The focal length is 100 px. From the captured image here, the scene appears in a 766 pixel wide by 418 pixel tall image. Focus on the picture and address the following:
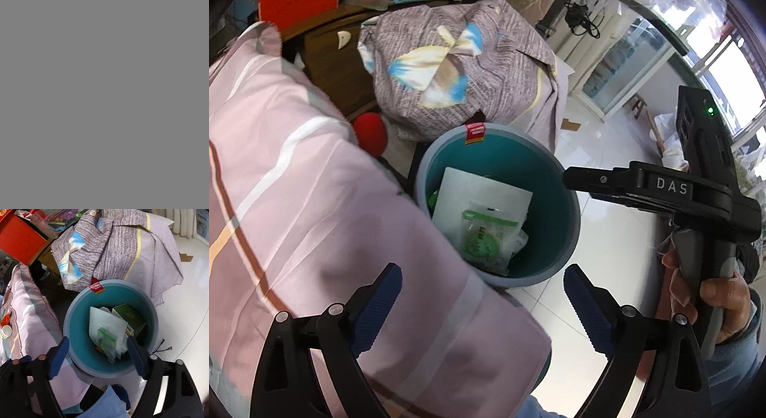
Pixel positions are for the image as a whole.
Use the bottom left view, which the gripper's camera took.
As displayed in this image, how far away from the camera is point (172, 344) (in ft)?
1.60

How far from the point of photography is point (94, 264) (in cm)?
22.0

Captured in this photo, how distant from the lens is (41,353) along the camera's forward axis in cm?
18.1

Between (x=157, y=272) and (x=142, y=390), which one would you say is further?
(x=142, y=390)

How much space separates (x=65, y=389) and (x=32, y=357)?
114mm

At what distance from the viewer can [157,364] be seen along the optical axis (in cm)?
6.2

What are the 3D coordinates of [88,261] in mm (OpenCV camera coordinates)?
(-38, -128, 217)

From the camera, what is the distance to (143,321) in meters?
0.28

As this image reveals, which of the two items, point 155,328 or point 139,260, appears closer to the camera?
point 155,328

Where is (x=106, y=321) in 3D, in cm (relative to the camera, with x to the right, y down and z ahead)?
(0.6, 2.0, 27.0)

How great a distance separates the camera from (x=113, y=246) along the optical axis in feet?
0.72

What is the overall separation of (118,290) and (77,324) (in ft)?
0.52

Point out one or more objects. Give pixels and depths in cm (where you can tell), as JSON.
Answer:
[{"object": "pale tiled floor", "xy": [196, 299]}, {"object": "grey patterned quilt", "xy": [104, 254], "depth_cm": 22.2}, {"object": "red wrapper", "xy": [5, 320]}, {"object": "green carton", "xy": [129, 315], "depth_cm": 28.7}, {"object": "pink striped bedding", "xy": [24, 318], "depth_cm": 25.1}, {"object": "teal bin", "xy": [81, 337], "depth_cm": 30.5}]

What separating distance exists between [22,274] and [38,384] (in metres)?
0.54

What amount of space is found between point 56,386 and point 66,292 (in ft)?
2.20

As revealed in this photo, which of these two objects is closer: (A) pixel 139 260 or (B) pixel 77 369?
(B) pixel 77 369

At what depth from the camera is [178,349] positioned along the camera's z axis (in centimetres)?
46.3

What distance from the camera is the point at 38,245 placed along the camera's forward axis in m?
0.38
